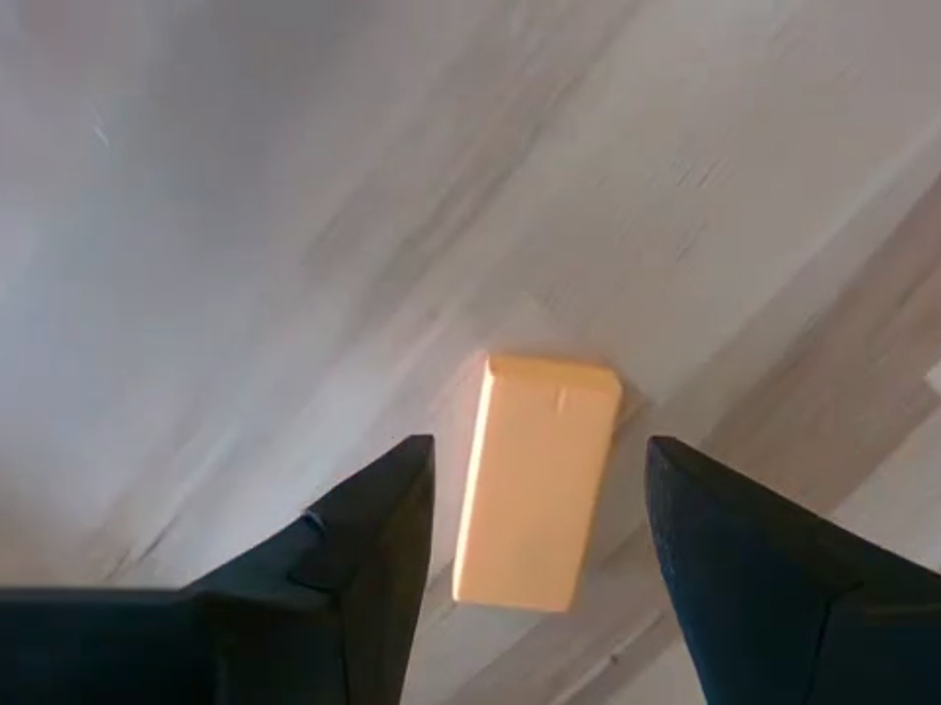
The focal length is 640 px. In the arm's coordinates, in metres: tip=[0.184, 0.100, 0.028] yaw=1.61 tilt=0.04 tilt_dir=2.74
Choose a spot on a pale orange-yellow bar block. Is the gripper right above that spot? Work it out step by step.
Pale orange-yellow bar block: at (547, 398)
Where the gripper would land: (537, 404)
Gap right in the picture: about 0.002 m
Gap up in the picture: about 0.002 m
Picture right, in the arm's axes = (cos(yaw), sin(yaw)) = (cos(1.61), sin(1.61)) = (-0.039, 0.999)
Picture up, in the arm's axes = (-sin(yaw), cos(yaw)) = (-0.999, -0.039)
Move = gap right * picture right + gap up * picture up = 0.002 * (-0.039, 0.999) + 0.002 * (-0.999, -0.039) = (-0.002, 0.002) m
Target = tip + move = (0.184, 0.100) + (-0.002, 0.002) = (0.182, 0.102) m
Distance to move = sqrt((-0.002)^2 + 0.002^2) = 0.003 m
Lined up (within 0.02 m)? 0.003 < 0.02, so yes
